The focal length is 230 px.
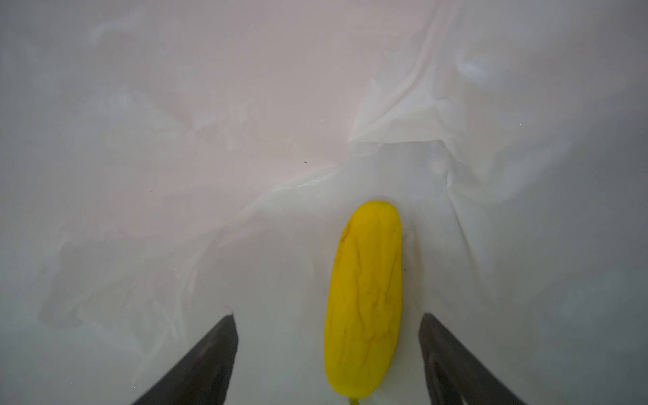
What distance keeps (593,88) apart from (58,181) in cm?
58.9

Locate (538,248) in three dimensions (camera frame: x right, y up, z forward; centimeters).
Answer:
(13.0, -3.0, 13.9)

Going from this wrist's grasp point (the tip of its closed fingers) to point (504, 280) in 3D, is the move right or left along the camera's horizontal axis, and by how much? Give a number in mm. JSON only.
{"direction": "right", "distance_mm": 112}

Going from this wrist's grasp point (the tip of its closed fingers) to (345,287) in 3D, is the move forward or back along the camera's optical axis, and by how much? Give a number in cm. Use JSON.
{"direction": "forward", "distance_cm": 5.8}

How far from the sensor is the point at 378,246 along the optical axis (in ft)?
0.51

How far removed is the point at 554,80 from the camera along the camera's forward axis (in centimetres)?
17.5

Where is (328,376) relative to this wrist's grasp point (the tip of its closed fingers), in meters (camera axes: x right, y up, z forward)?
(0.003, -0.057, 0.051)

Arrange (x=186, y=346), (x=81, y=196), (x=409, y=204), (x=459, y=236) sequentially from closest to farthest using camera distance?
(x=459, y=236), (x=409, y=204), (x=186, y=346), (x=81, y=196)

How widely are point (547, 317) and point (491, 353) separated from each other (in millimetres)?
35

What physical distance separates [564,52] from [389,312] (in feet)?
0.76

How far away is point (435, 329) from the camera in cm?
8.2

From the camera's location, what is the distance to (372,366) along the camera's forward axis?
137 millimetres

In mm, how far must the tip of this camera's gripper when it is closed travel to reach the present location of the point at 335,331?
62

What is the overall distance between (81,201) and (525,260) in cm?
49.6

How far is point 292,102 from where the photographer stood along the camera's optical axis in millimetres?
264

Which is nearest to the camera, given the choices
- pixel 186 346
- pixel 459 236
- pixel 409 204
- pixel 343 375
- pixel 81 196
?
pixel 343 375

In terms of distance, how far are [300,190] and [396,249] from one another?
119mm

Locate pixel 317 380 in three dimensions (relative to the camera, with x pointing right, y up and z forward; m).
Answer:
(-0.007, -0.135, 0.178)

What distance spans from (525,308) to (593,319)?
0.087 feet

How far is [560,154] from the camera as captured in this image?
0.502 feet

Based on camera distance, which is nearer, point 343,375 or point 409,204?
point 343,375

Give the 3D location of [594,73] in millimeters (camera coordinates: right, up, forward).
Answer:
(191, 83, 162)

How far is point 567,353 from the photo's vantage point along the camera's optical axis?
0.381 ft

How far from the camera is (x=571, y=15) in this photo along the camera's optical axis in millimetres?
189

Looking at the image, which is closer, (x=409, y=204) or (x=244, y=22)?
(x=409, y=204)

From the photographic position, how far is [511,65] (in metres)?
0.20

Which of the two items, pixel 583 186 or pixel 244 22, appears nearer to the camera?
pixel 583 186
